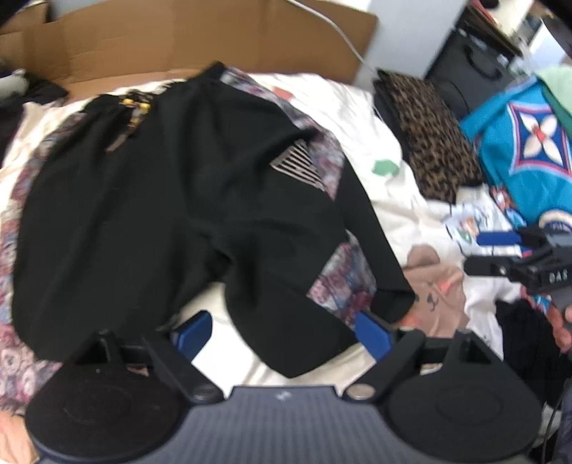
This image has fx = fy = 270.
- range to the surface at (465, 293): 32.4 centimeters
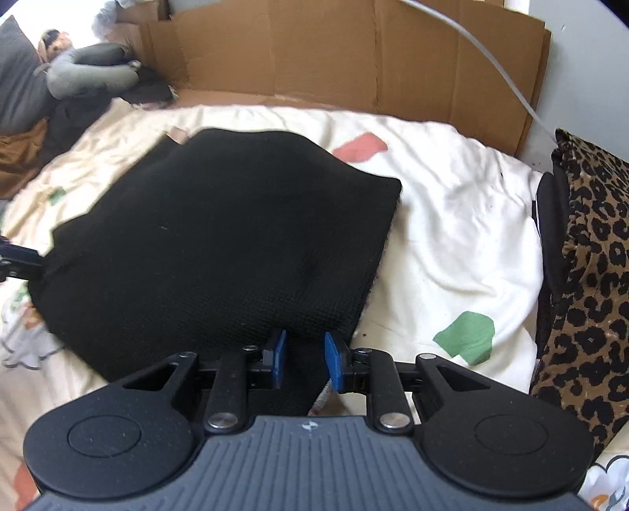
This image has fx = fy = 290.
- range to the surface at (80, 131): 40.6 centimeters
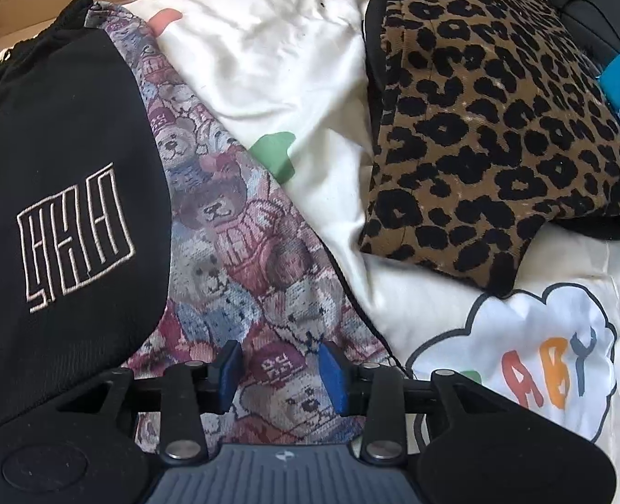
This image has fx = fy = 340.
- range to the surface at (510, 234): 16.1 centimeters
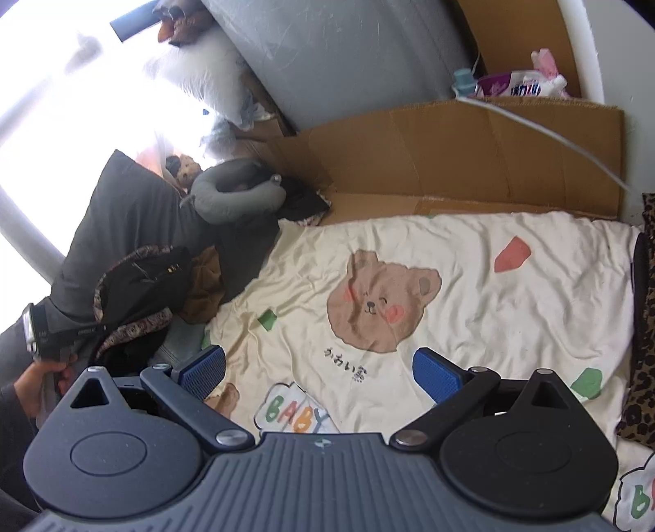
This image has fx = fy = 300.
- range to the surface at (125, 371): 61.6 centimeters
